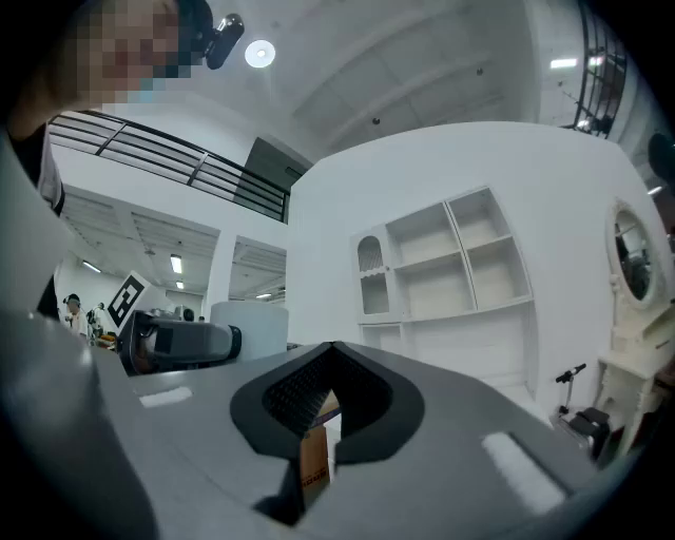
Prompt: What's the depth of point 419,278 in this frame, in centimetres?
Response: 102.3cm.

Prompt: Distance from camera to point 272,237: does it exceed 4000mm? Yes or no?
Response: No.

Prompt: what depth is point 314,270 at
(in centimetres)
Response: 174.0cm.

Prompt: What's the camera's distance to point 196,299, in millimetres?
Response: 3650mm.

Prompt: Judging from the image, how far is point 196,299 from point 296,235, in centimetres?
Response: 402.8cm.

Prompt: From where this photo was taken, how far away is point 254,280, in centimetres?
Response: 381.6cm.

